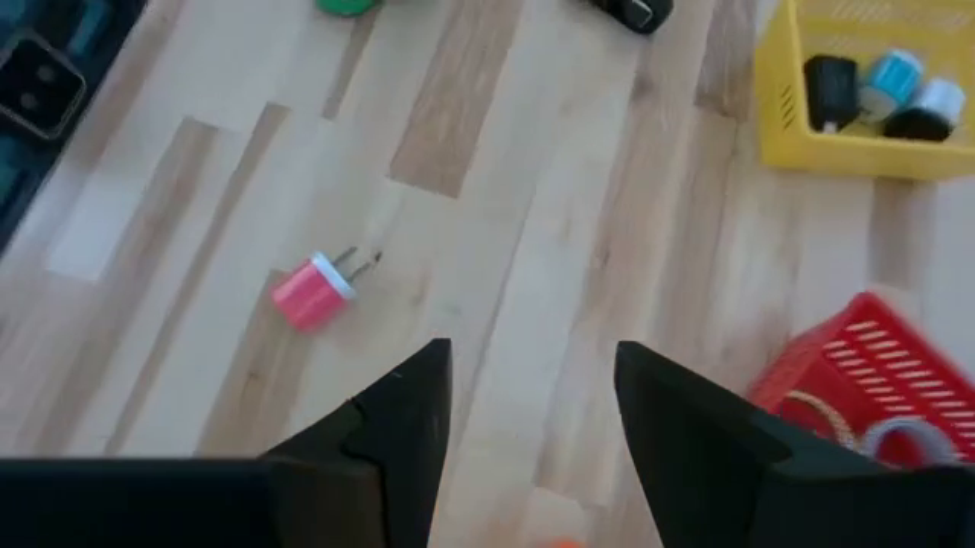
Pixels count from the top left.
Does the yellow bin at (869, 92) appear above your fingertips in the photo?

Yes.

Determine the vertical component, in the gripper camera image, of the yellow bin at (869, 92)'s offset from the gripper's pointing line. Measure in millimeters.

55 millimeters up.

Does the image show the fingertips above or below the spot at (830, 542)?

Above.

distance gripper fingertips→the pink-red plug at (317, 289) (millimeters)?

About 177 millimeters.

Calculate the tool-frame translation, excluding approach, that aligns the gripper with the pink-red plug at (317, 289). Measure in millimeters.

98 millimeters to the left and 41 millimeters down.

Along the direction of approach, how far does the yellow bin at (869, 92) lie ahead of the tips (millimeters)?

About 250 millimeters.

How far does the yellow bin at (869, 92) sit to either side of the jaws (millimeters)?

241 millimeters to the right.

